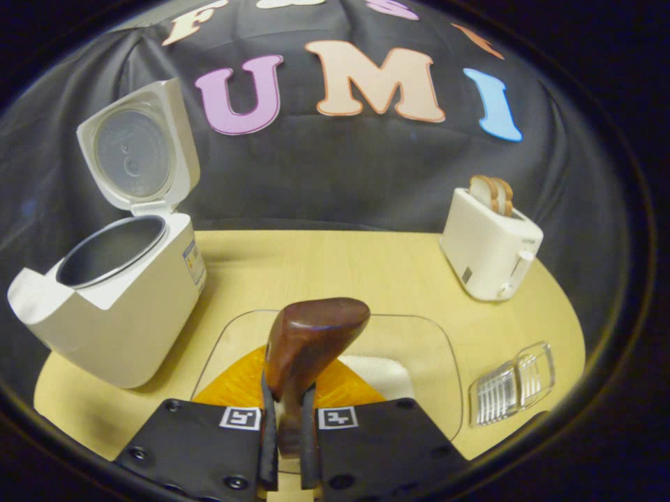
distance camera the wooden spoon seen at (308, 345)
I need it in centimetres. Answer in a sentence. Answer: The wooden spoon seen at (308, 345) sits 7.1 cm from the camera.
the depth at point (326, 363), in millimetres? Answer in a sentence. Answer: The camera sees point (326, 363) at a depth of 79 mm.
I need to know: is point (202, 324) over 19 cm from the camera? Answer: Yes.
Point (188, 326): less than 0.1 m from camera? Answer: No.
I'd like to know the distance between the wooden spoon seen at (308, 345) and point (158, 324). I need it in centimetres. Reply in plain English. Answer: Straight-line distance, the wooden spoon seen at (308, 345) to point (158, 324): 22.8 cm.
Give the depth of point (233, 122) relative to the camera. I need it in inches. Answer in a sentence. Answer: Point (233, 122) sits 19.4 in from the camera.
